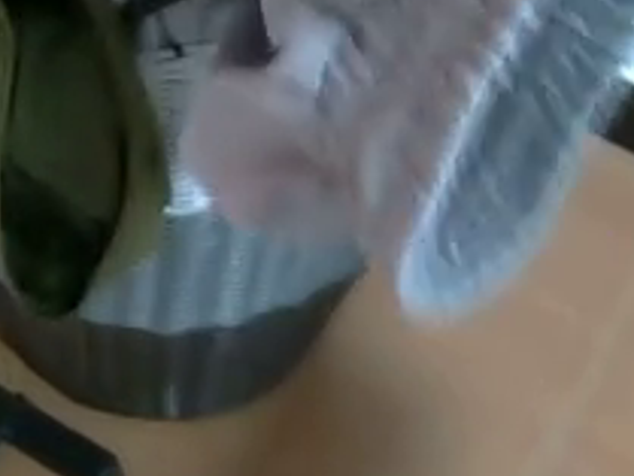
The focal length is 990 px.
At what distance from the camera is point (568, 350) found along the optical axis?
1.04 m

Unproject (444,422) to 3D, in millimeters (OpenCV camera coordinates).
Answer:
(123, 179, 967)

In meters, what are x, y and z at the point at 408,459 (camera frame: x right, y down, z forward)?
(0.086, 0.209, 0.939)

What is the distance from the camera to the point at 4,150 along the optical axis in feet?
1.83

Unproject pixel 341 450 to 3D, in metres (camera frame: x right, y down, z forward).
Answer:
(0.023, 0.200, 0.934)

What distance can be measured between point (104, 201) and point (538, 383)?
1.836 ft

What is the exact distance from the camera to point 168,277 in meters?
0.77

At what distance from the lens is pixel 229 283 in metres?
0.79

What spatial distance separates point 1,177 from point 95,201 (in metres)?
0.06

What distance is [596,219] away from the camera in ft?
3.78

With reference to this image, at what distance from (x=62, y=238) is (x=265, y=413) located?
391 millimetres

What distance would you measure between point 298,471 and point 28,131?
0.47 metres

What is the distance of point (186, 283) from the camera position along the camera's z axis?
77.8 centimetres

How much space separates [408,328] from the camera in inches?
40.63

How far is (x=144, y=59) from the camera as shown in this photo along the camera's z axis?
0.57m

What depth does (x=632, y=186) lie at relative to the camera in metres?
1.19
